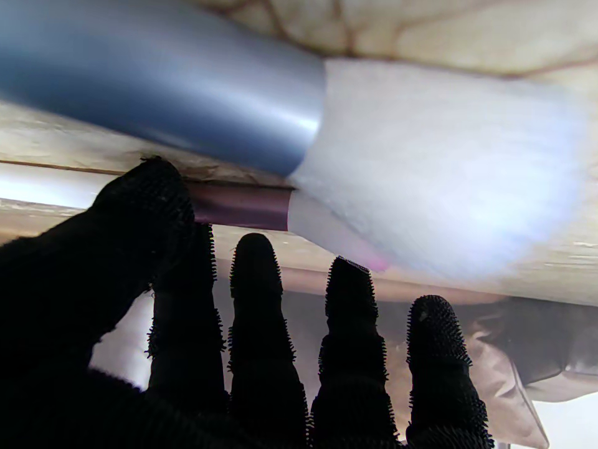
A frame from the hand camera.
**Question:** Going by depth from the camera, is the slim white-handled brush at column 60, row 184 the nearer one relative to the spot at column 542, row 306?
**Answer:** Yes.

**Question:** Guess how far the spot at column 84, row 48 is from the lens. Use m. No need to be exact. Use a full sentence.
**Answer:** Seen from the camera, the spot at column 84, row 48 lies at a depth of 0.04 meters.

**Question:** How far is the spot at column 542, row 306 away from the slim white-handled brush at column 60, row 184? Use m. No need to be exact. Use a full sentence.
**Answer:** The straight-line distance between the spot at column 542, row 306 and the slim white-handled brush at column 60, row 184 is 0.51 meters.

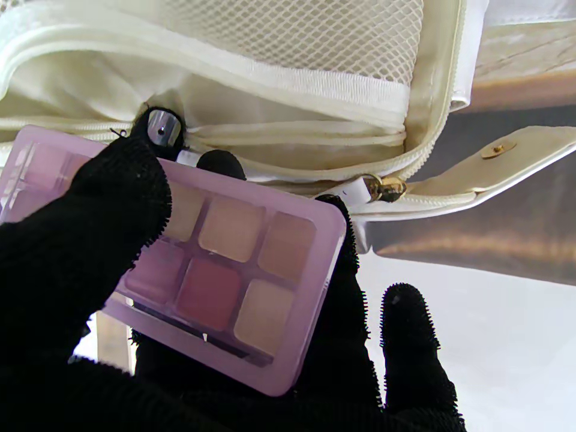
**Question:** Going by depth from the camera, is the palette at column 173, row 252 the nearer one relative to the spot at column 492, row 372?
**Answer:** Yes.

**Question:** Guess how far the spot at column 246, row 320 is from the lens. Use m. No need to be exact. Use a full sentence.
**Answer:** Seen from the camera, the spot at column 246, row 320 lies at a depth of 0.10 meters.

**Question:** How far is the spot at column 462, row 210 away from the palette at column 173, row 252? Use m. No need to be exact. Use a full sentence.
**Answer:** The straight-line distance between the spot at column 462, row 210 and the palette at column 173, row 252 is 0.39 meters.

